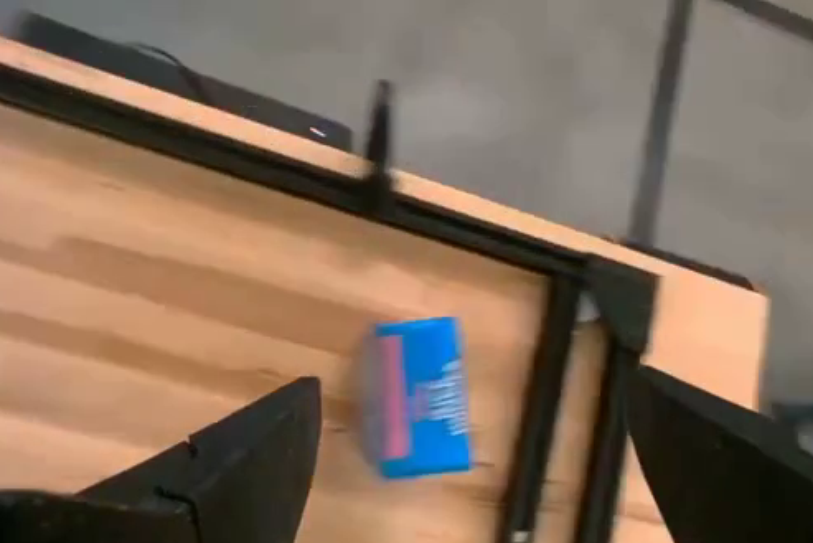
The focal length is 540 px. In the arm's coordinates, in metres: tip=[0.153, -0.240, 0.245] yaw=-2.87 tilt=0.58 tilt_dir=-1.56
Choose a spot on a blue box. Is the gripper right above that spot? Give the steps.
Blue box: at (418, 439)
Where the gripper would land: (399, 397)
Error right in the image ~ 0.008 m
Error up in the image ~ -0.019 m
Image right, in the arm's axes = (cos(yaw), sin(yaw)) = (cos(-2.87), sin(-2.87)) = (-0.963, -0.268)
Image up, in the arm's axes = (-sin(yaw), cos(yaw)) = (0.268, -0.963)
Move = error right * image right + error up * image up = 0.008 * (-0.963, -0.268) + (-0.019) * (0.268, -0.963) = (-0.013, 0.016) m
Target = tip + move = (0.153, -0.240) + (-0.013, 0.016) = (0.140, -0.224) m
Distance to move = sqrt((-0.013)**2 + 0.016**2) = 0.021 m
Lined up (within 0.02 m)? 0.021 >= 0.02, so no
